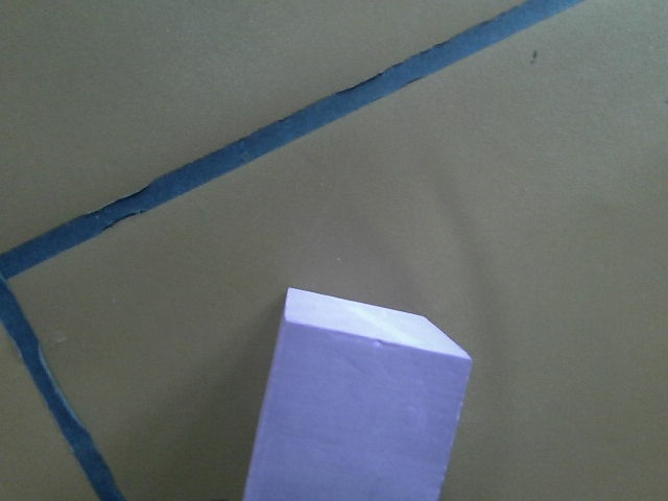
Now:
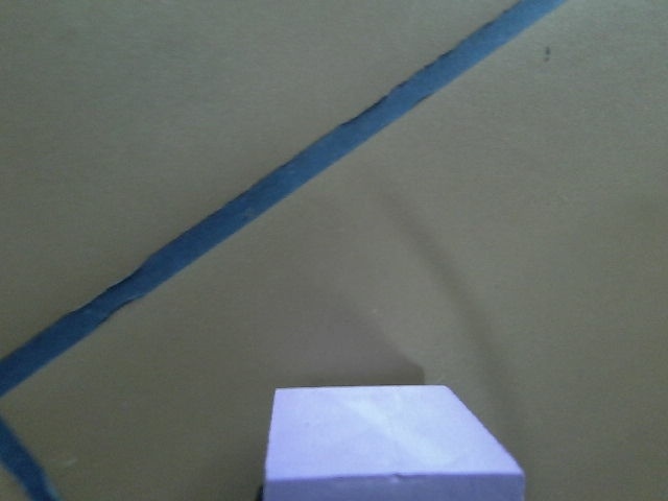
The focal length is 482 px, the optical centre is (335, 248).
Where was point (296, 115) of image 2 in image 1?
[300, 78]
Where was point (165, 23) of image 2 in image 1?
out of view
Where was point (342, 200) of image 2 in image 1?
[328, 158]
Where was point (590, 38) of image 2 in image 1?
[576, 49]
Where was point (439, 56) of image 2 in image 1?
[435, 45]
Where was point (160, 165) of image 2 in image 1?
[176, 103]
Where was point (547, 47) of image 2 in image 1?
[535, 51]
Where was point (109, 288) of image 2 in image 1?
[117, 200]
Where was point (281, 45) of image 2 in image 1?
[296, 15]
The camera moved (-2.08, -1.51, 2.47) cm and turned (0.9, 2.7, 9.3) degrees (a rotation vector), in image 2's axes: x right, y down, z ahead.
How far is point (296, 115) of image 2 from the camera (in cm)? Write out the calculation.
Same point in image 1: (300, 78)
Lens distortion: small
With the camera's turn undone = (300, 78) rotated by (-0.9, -2.7, -9.3) degrees = (251, 95)
Parallax in x = 251 - 296 = -45 px
Pixels from centre = 251 - 335 = -84 px
Depth = (focal length × move right - pixels from centre × move ahead) / parallax = (482 × (-2.08) - (-84) × 2.47) / (-45) = (-1002.56 - (-207.48)) / (-45) = -795.08 / (-45) = 17.7 cm
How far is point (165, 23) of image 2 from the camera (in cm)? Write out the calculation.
Same point in image 1: out of view, so can't triangulate
Depth by eye ≈ 16.6 cm
